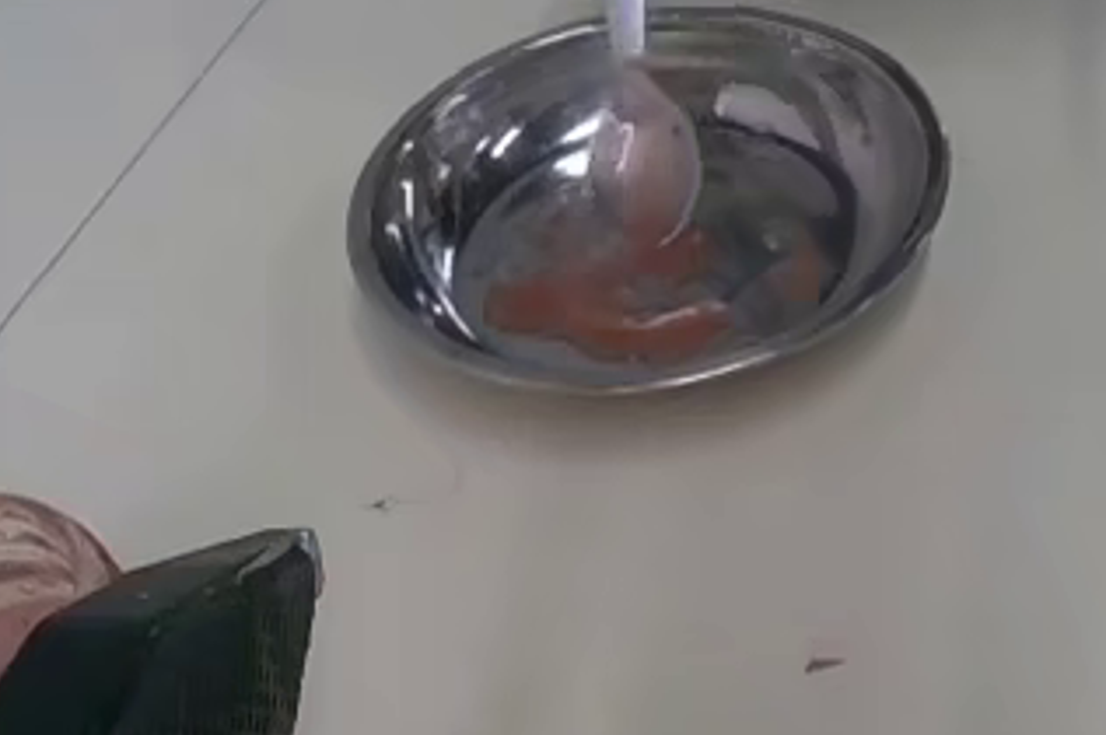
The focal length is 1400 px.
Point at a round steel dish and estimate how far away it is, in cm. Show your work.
Pixel: (824, 141)
Edges: (351, 244), (947, 159)
Apparent span = √((947 - 351)² + (244 - 159)²) = 602 px
True span ≈ 13.8 cm
Depth = focal length · true span / apparent span = 1400 · 13.8 / 602 = 32.1 cm
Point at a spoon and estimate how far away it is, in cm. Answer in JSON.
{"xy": [645, 162], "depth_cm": 35.3}
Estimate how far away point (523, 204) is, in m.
0.353
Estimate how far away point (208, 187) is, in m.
0.393
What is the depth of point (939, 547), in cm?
27.4
